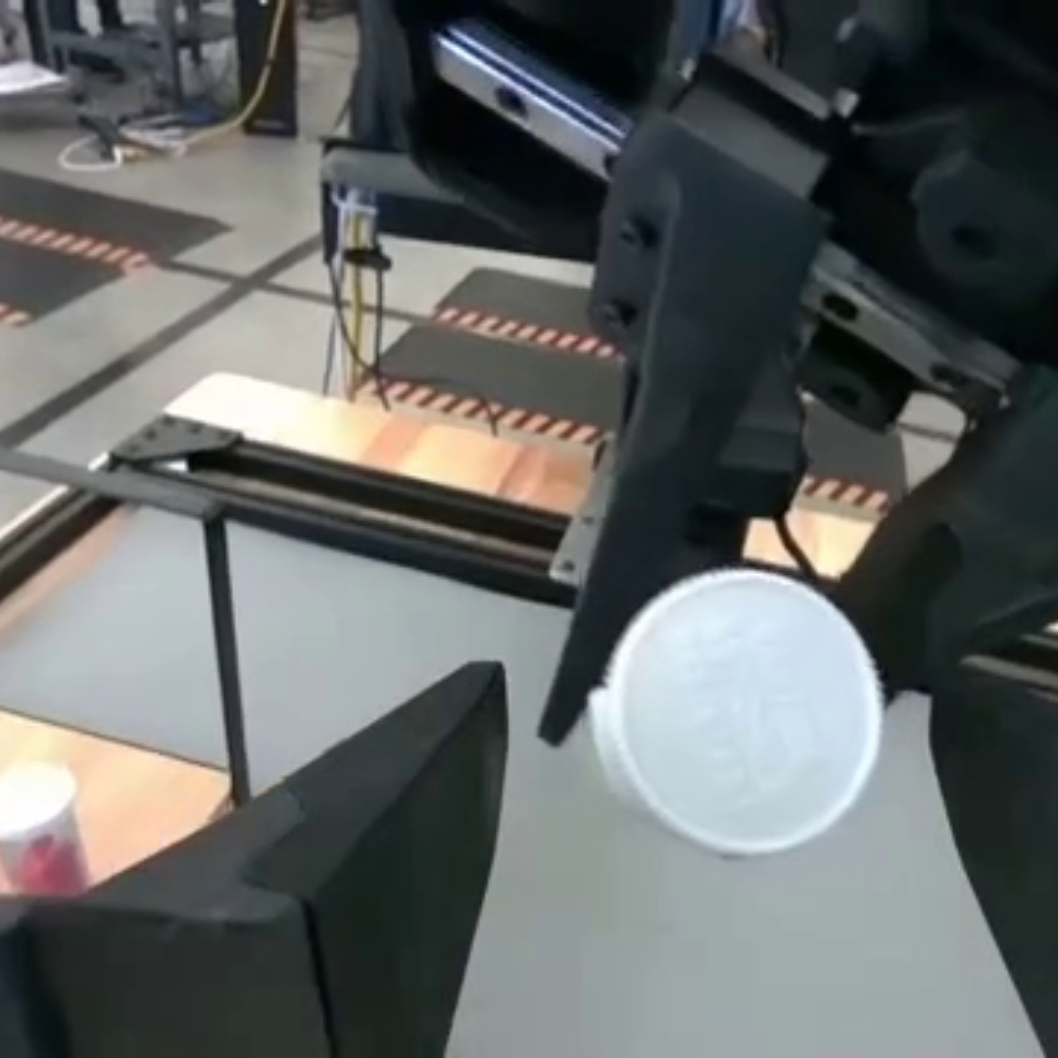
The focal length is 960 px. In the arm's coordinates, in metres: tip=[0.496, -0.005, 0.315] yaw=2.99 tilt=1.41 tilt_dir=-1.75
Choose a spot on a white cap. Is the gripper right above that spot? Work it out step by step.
White cap: at (736, 706)
Spot straight below the gripper: below the picture
Error right in the picture ≈ -0.002 m
Error up in the picture ≈ -0.012 m (measured in the arm's xy plane; from this camera angle, the point appears above the landing spot)
Picture right, in the arm's axes = (cos(yaw), sin(yaw)) = (cos(2.99), sin(2.99)) = (-0.989, 0.151)
Picture up, in the arm's axes = (-sin(yaw), cos(yaw)) = (-0.151, -0.989)
Move = error right · picture right + error up · picture up = -0.002 · (-0.989, 0.151) + (-0.012) · (-0.151, -0.989) = (0.004, 0.012) m
New position = tip + move = (0.496, -0.005) + (0.004, 0.012) = (0.500, 0.007) m
Distance to move = √(0.004² + 0.012²) = 0.013 m
Lined up (within 0.02 m)? 0.013 < 0.02, so yes
